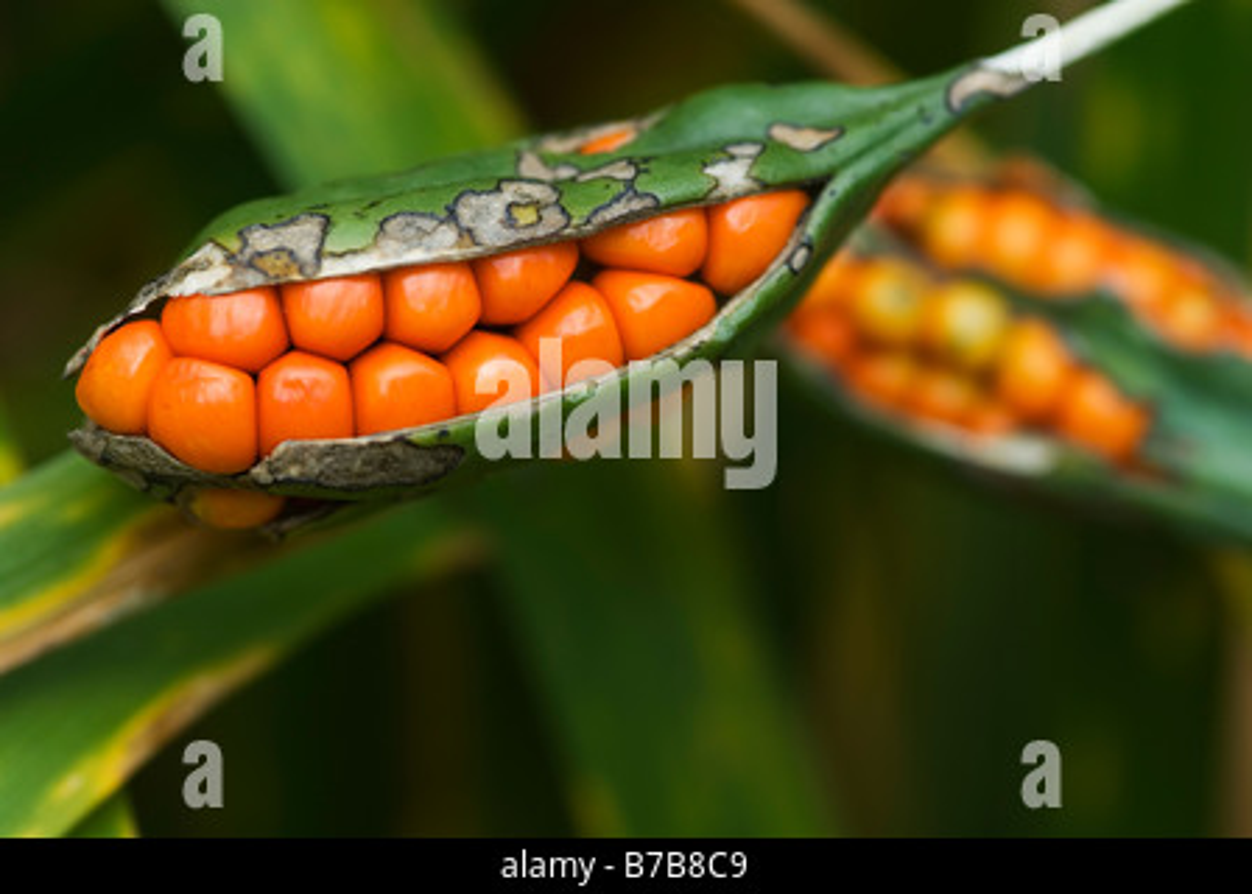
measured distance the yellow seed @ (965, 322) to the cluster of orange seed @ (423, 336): 6.0 cm
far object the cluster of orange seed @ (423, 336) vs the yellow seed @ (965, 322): The yellow seed
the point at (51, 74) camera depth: 21.0 cm
